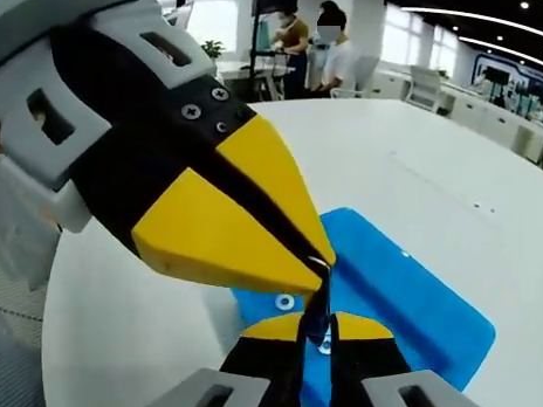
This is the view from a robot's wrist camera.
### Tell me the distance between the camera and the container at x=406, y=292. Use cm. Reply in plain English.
It's 16.6 centimeters away.

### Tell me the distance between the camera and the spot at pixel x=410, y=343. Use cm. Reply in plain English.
It's 15.2 centimeters away.

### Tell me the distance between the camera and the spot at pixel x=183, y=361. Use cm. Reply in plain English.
It's 15.4 centimeters away.

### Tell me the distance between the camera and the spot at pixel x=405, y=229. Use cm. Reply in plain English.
It's 26.7 centimeters away.

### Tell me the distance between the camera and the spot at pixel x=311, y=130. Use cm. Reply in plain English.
It's 54.7 centimeters away.

